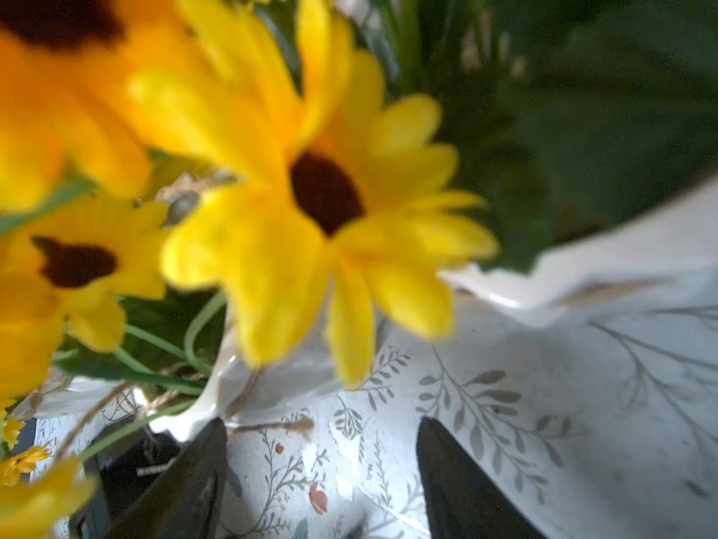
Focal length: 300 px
Query: I want to know how far pixel column 412, row 492 is from the camera. I need it in cm. No need to be exact. Leave out the unit.
Result: 13
Query: In this picture, how far from the camera is pixel column 427, row 420, in cm? No need to be exact. Leave out the unit.
Result: 9
Query: Using depth, how far is pixel column 427, row 420 from pixel column 632, row 408, in cm? No need to be exact. Leave out the unit.
Result: 6
Query: Checking: how far is pixel column 507, row 467 from my camera right now, in cm? No need to be exact. Leave out the unit.
Result: 11
